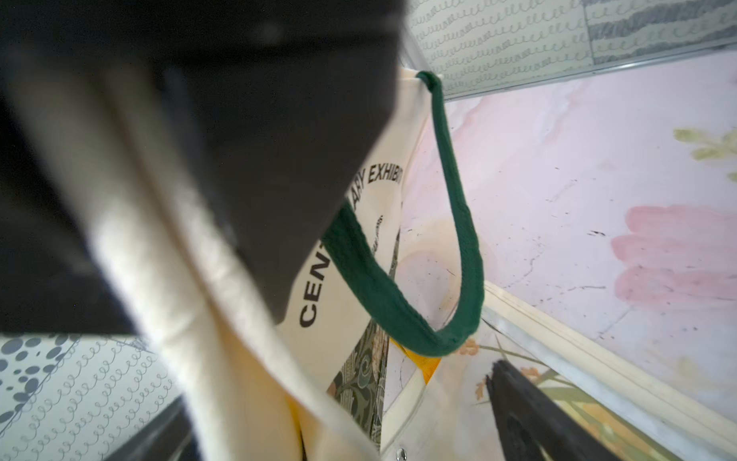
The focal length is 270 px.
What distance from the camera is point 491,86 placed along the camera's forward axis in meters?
0.619

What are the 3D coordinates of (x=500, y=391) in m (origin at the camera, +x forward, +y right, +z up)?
(0.093, 0.044, -0.050)

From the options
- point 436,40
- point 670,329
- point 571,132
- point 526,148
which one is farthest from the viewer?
point 436,40

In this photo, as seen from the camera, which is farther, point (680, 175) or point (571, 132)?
point (571, 132)

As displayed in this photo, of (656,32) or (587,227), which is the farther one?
(656,32)

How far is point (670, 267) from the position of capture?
9.54 inches

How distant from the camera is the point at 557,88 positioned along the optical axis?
0.434 meters

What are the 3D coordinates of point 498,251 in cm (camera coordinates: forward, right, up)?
(34.8, 16.5, -2.5)

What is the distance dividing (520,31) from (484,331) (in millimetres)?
511

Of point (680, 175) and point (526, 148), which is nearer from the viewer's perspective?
point (680, 175)

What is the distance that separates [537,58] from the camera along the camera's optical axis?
1.688ft

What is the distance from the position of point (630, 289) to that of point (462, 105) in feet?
1.450

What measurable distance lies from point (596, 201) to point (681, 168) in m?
0.070

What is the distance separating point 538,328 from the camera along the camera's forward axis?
275 mm

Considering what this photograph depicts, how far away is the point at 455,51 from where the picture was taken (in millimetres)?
600

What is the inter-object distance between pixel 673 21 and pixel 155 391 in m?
0.989

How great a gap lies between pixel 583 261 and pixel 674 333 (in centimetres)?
8.2

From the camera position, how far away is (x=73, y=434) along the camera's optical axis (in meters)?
0.440

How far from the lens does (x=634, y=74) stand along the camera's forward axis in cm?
36.2

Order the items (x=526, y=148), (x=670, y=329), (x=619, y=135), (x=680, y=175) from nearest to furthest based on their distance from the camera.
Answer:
(x=670, y=329) → (x=680, y=175) → (x=619, y=135) → (x=526, y=148)

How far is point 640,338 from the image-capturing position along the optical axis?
0.230 metres

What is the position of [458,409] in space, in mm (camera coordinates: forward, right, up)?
(259, 84, -157)

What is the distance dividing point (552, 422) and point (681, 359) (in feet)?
0.783
